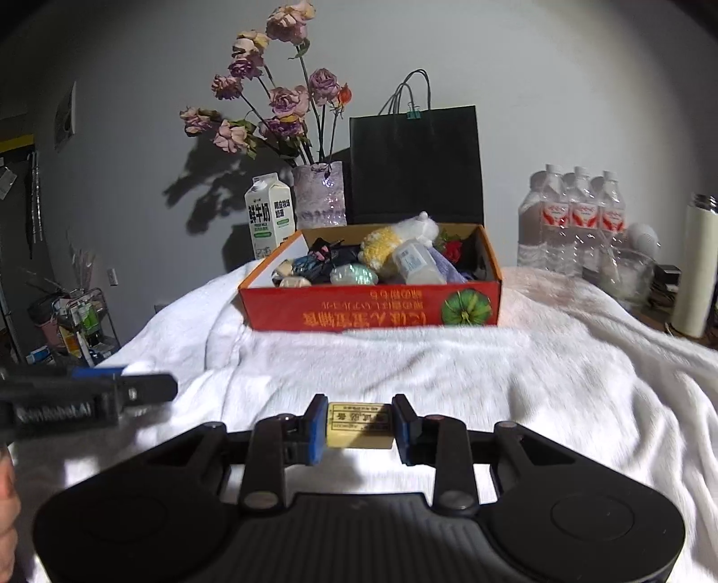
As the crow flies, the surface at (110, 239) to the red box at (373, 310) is 146 centimetres.
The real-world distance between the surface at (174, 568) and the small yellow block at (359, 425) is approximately 10 centimetres.
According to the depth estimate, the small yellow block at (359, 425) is 13 centimetres from the camera.
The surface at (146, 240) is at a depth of 108 centimetres.
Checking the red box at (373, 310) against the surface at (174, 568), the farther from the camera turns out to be the red box at (373, 310).
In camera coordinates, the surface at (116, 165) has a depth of 99 centimetres.
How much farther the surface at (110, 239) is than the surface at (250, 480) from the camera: 112 centimetres.
